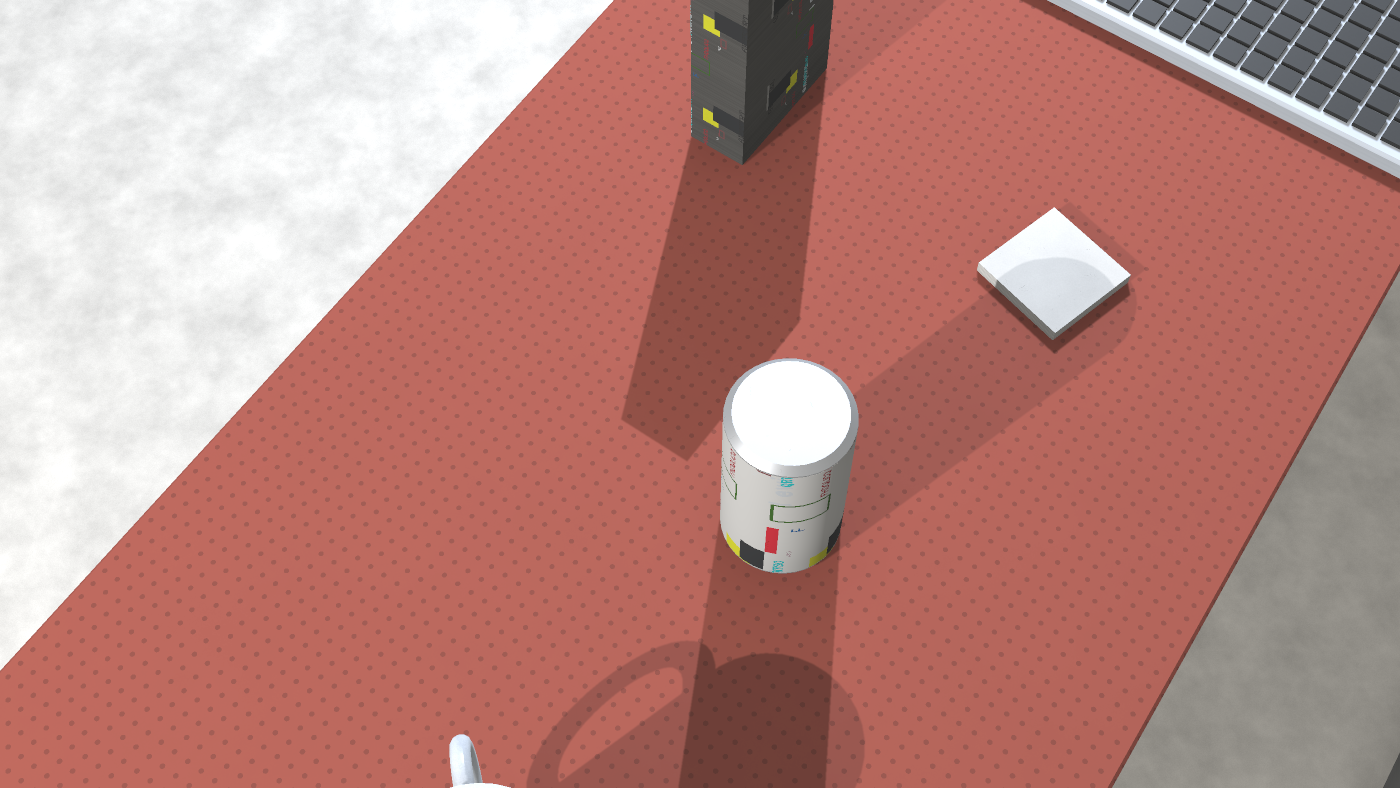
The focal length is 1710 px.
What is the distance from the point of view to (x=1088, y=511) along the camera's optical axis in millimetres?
940

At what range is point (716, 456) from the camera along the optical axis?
95.6 cm

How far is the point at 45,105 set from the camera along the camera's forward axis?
1.919m

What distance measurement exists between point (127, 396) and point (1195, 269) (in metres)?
1.132

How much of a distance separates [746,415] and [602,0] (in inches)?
49.85

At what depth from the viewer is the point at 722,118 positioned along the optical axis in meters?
1.029

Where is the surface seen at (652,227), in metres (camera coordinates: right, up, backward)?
(-0.029, 0.100, -1.033)

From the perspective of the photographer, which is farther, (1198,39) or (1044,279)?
(1198,39)

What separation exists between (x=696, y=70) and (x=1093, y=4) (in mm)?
279

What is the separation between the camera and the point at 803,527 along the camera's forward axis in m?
0.869

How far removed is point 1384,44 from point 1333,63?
1.45 inches

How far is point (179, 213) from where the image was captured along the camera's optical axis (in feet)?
6.057

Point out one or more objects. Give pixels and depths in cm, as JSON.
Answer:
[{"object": "can", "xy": [786, 463], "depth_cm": 81.6}]

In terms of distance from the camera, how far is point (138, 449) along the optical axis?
1704 mm

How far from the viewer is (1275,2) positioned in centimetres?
110.0

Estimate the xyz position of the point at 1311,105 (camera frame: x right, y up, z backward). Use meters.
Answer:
(0.379, 0.179, -1.062)

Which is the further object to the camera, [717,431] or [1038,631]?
[717,431]

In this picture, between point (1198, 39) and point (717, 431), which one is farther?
point (1198, 39)
